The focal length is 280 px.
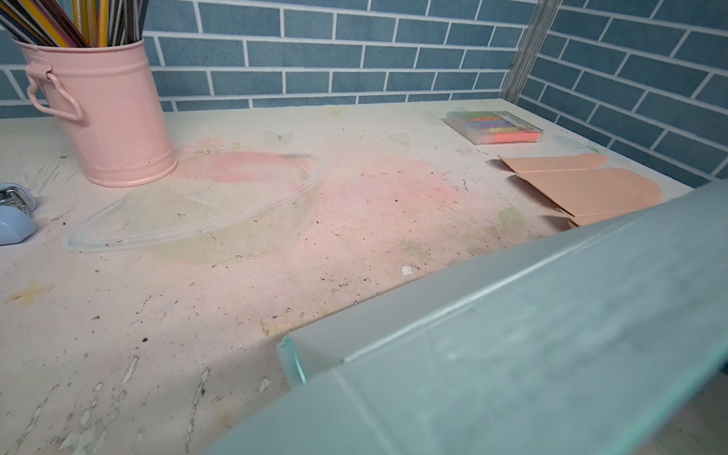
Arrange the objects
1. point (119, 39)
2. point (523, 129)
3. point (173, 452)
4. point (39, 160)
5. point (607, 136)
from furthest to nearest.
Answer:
1. point (607, 136)
2. point (523, 129)
3. point (39, 160)
4. point (119, 39)
5. point (173, 452)

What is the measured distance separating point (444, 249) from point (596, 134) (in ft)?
1.97

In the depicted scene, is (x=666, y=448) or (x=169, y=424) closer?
(x=169, y=424)

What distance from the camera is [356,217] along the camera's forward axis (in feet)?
1.02

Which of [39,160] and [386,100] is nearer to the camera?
[39,160]

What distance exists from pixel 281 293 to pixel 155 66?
44.4cm

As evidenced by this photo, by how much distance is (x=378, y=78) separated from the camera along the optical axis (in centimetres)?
62.7

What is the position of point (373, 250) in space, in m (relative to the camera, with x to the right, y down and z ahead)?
(0.008, 0.022, 0.275)

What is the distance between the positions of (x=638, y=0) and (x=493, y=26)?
0.767 ft

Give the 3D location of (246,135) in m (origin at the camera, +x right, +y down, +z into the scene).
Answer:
(-0.176, -0.125, 0.422)

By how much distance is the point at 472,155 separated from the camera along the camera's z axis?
0.48 meters

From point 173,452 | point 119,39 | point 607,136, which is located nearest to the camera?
point 173,452

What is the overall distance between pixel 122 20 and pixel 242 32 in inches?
9.48

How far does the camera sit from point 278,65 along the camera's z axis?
524 mm

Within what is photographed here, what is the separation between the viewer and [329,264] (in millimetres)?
252

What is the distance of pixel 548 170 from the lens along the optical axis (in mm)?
470

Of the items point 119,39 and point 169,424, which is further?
point 119,39

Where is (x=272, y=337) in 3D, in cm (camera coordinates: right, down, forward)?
(-6.5, 7.3, 19.1)

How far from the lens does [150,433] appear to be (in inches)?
5.41

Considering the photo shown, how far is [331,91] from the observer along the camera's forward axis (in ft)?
1.96

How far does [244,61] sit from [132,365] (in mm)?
482

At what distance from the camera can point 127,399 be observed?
14.8 centimetres

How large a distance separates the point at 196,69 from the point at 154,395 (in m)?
0.48
